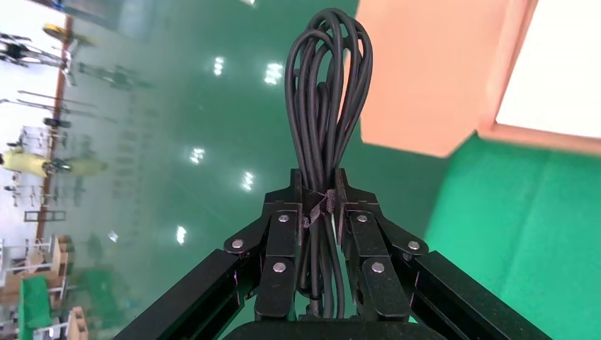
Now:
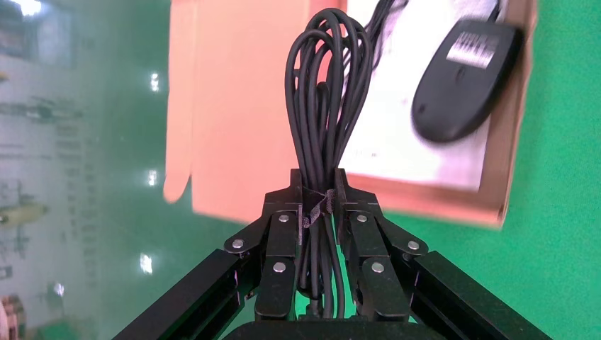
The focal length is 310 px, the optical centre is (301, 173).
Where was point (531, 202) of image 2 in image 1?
out of view
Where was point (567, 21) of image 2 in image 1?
out of view
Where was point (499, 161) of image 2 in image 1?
out of view
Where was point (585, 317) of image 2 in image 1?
out of view
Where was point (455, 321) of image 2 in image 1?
on the gripper
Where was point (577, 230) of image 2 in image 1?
out of view
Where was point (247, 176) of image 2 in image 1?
[413, 113]
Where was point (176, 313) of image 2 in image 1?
on the gripper
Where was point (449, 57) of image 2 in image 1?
out of view
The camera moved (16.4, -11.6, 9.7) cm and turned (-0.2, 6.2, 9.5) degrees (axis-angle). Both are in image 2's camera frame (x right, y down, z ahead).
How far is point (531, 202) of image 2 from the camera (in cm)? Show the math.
In image 1: out of view, so can't triangulate
Depth by eye: about 23.9 cm
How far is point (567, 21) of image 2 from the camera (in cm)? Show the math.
In image 1: out of view, so can't triangulate
Depth by eye: about 22.1 cm
